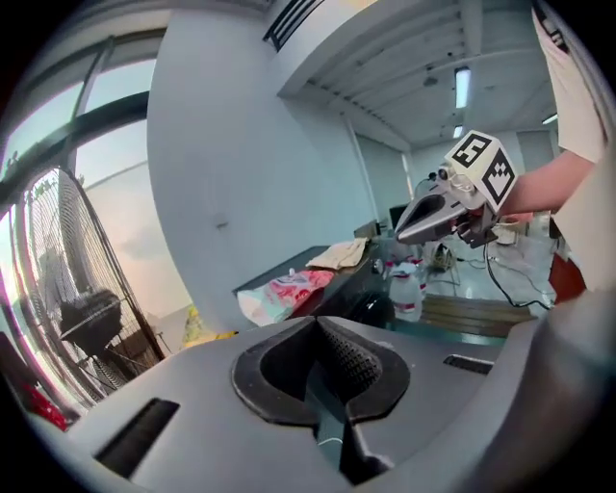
- Along the viewing direction, how far away is the spot at (239,154)?
- 92.1 cm
- Along the viewing direction, how far away is the spot at (380,177)?
- 271.3 cm
- Along the viewing direction, how far away is the spot at (239,306)?
- 92.5 cm
- Along the viewing direction, how far away is the spot at (383,280)?
- 65.5 cm
